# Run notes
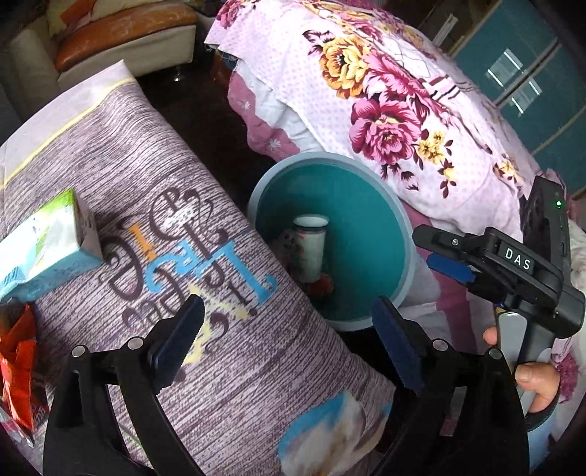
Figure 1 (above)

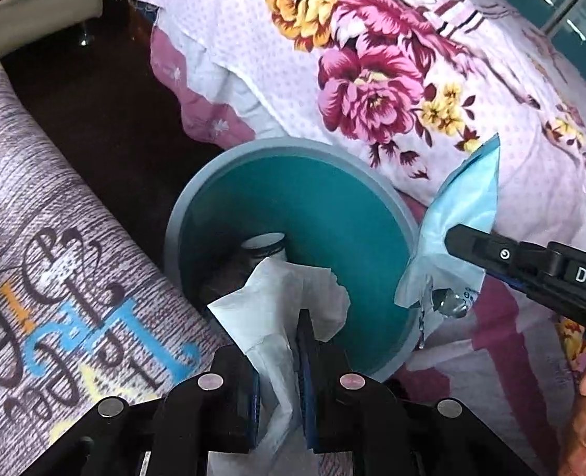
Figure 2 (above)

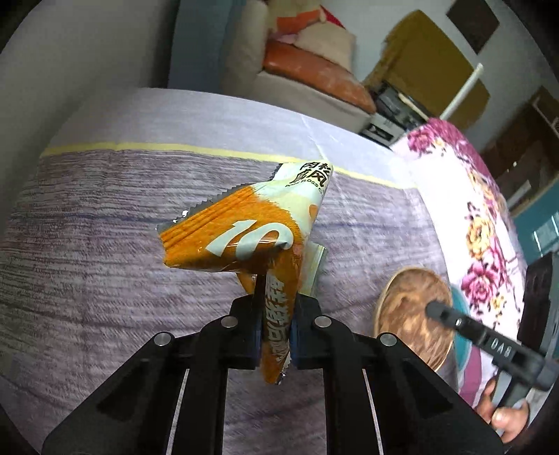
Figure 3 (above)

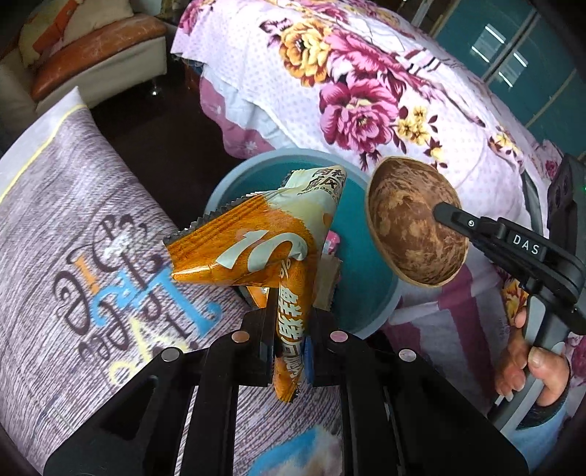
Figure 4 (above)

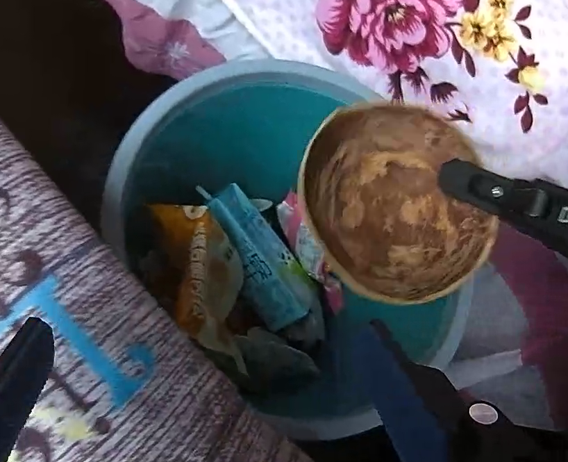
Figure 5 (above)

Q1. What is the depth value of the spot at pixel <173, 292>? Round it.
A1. The camera is 11 inches from the spot at pixel <173, 292>.

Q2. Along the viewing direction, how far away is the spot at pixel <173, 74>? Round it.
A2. It's roughly 22 inches from the lens.

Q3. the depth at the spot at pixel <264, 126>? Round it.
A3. The depth is 13 inches.

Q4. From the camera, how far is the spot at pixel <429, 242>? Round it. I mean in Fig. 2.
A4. Looks like 7 inches.

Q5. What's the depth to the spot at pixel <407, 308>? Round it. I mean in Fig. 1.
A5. Maybe 15 inches.

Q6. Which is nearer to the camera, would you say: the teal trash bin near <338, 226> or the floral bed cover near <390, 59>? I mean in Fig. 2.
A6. Looks like the floral bed cover.

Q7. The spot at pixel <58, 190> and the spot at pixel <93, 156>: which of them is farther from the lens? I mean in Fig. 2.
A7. It would be the spot at pixel <93, 156>.

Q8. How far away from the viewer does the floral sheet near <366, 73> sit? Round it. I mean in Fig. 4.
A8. The camera is 9 inches from the floral sheet near <366, 73>.

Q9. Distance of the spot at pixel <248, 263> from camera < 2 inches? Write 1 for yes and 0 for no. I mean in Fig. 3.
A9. 0

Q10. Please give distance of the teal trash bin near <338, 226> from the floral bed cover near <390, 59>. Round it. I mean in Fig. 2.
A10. It's about 8 inches.

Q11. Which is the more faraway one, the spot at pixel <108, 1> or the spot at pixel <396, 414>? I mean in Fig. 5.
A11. The spot at pixel <108, 1>.

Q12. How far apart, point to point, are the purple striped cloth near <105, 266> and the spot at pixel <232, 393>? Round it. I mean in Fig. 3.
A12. About 5 inches, straight-line.

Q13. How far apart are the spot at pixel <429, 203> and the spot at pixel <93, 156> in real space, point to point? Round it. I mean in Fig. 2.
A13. It's about 32 inches.

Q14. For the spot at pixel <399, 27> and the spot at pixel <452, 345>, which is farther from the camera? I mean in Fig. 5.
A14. The spot at pixel <399, 27>, it's more distant.

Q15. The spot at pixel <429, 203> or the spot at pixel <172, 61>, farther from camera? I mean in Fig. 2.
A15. The spot at pixel <172, 61>.

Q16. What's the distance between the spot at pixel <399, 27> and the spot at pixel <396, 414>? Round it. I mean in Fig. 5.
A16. Straight line: 11 inches.

